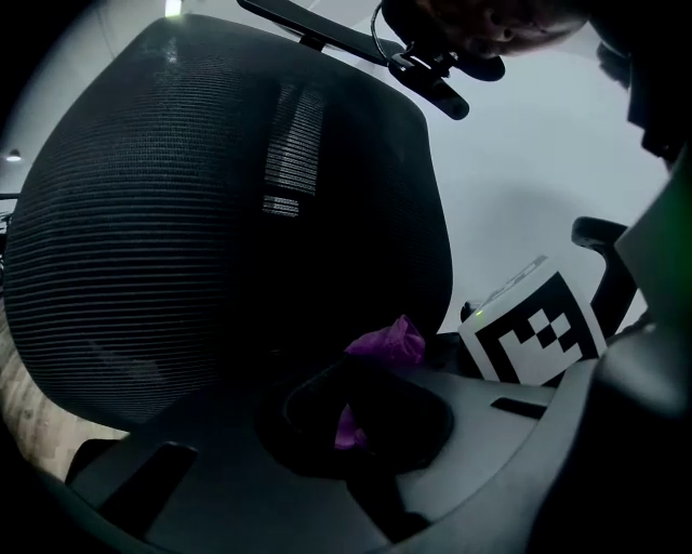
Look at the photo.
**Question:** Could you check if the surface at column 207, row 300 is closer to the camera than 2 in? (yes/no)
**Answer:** no

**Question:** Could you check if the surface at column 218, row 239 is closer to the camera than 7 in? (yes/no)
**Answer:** yes

